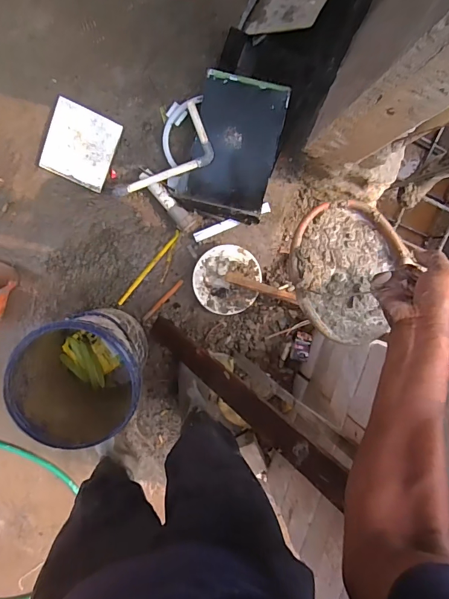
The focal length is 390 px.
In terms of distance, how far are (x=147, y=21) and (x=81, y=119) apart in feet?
1.14

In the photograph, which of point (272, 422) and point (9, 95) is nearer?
point (272, 422)

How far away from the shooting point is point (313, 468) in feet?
2.43

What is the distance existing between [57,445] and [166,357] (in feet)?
1.51

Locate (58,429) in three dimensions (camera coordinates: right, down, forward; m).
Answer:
(-0.414, 0.325, 0.981)

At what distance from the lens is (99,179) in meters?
1.27

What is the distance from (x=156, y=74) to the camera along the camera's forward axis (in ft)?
3.94

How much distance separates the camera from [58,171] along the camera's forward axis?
1263mm

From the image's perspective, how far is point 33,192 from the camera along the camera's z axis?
4.164 feet

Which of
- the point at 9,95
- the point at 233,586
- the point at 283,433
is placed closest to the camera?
the point at 233,586

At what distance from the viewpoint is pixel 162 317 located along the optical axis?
1297mm

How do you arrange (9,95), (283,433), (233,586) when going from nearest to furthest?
1. (233,586)
2. (283,433)
3. (9,95)

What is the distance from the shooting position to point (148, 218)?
1.31 m

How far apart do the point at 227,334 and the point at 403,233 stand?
1.61m

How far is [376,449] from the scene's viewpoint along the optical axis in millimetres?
424

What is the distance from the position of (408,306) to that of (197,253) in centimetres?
93.2

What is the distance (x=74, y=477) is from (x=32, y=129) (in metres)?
1.16

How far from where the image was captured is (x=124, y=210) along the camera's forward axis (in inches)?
51.11

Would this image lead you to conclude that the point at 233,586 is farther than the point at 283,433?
No

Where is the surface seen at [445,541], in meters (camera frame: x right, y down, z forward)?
(0.199, 0.218, 0.353)

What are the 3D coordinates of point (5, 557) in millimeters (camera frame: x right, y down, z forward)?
(-755, 890, 1353)

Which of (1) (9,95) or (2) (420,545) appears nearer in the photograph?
(2) (420,545)

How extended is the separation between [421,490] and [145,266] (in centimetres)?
108.3
